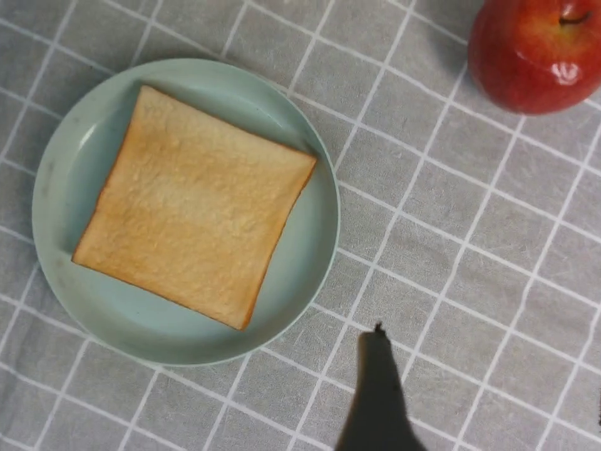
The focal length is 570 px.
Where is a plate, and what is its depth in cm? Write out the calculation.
Pixel: (143, 324)
Edges: (32, 212), (339, 212)
Apparent span = 339 - 32 = 307 px
Real span ≈ 18.9 cm
Depth = focal length × real span / apparent span = 570 × 18.9 / 307 = 35.1 cm
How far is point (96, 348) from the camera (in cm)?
36.3
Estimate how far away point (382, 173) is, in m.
0.36
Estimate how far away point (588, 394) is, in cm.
36.6
